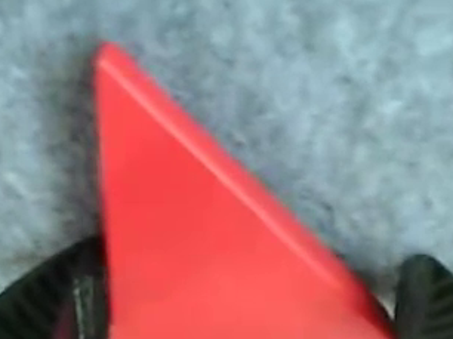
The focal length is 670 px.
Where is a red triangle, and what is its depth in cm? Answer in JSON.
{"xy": [240, 317], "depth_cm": 10.9}
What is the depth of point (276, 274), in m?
0.10
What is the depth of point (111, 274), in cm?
10.8
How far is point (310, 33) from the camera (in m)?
0.10
